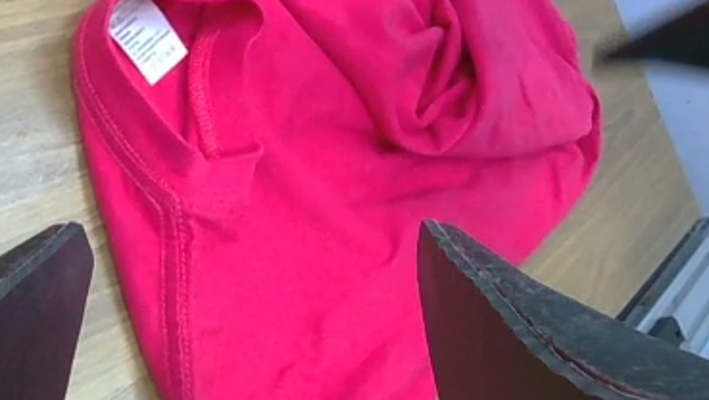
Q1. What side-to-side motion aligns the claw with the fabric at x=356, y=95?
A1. right by 4.5 cm

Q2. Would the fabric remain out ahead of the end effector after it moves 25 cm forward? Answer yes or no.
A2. no

